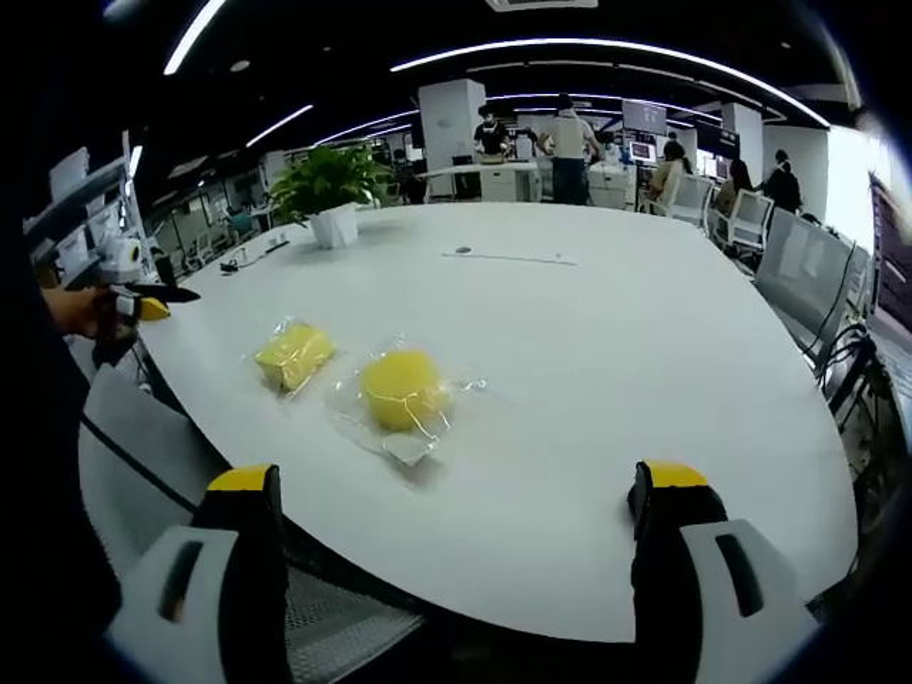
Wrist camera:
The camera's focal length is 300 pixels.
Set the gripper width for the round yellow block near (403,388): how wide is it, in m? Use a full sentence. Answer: To fit around the round yellow block near (403,388), the fingers should spread 0.072 meters.
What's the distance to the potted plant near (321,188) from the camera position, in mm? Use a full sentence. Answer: The range from the camera to the potted plant near (321,188) is 684 millimeters.
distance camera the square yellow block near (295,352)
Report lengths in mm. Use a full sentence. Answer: From the lens, the square yellow block near (295,352) is about 338 millimeters away.
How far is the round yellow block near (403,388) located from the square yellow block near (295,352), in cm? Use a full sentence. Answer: Going straight from the round yellow block near (403,388) to the square yellow block near (295,352) covers 17.2 centimeters.
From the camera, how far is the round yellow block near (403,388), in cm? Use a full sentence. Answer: The range from the camera to the round yellow block near (403,388) is 26.8 centimeters.
